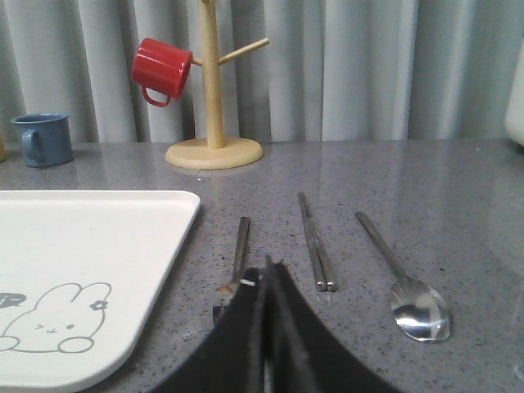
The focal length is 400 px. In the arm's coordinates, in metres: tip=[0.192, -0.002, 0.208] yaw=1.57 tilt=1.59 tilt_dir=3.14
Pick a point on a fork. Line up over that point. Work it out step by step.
Fork: at (239, 255)
Going straight down, the gripper lands: below the image
Error right in the image ~ -0.028 m
Error up in the image ~ 0.197 m
Image right, in the arm's axes = (cos(yaw), sin(yaw)) = (cos(1.57), sin(1.57)) = (0.001, 1.000)
Image up, in the arm's axes = (-sin(yaw), cos(yaw)) = (-1.000, 0.001)
Move = error right * image right + error up * image up = -0.028 * (0.001, 1.000) + 0.197 * (-1.000, 0.001) = (-0.197, -0.028) m
Goal = tip + move = (0.192, -0.002) + (-0.197, -0.028) = (-0.005, -0.030) m
Distance to move = sqrt((-0.197)**2 + (-0.028)**2) = 0.199 m
Lined up to begin with (within 0.02 m)? 0.199 >= 0.02, so no
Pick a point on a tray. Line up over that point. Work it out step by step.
Tray: at (83, 246)
Going straight down, the gripper lands: below the image
Error right in the image ~ -0.166 m
Error up in the image ~ 0.220 m
Image right, in the arm's axes = (cos(yaw), sin(yaw)) = (cos(1.57), sin(1.57)) = (0.001, 1.000)
Image up, in the arm's axes = (-sin(yaw), cos(yaw)) = (-1.000, 0.001)
Move = error right * image right + error up * image up = -0.166 * (0.001, 1.000) + 0.220 * (-1.000, 0.001) = (-0.220, -0.166) m
Goal = tip + move = (0.192, -0.002) + (-0.220, -0.166) = (-0.028, -0.168) m
Distance to move = sqrt((-0.220)**2 + (-0.166)**2) = 0.276 m
Lined up to begin with (within 0.02 m)? 0.276 >= 0.02, so no
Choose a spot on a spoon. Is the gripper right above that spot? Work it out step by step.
Spoon: at (405, 282)
Going straight down, the gripper lands: below the image
Error right in the image ~ 0.093 m
Error up in the image ~ 0.152 m
Image right, in the arm's axes = (cos(yaw), sin(yaw)) = (cos(1.57), sin(1.57)) = (0.001, 1.000)
Image up, in the arm's axes = (-sin(yaw), cos(yaw)) = (-1.000, 0.001)
Move = error right * image right + error up * image up = 0.093 * (0.001, 1.000) + 0.152 * (-1.000, 0.001) = (-0.152, 0.093) m
Goal = tip + move = (0.192, -0.002) + (-0.152, 0.093) = (0.040, 0.091) m
Distance to move = sqrt((-0.152)**2 + 0.093**2) = 0.178 m
Lined up (within 0.02 m)? 0.178 >= 0.02, so no
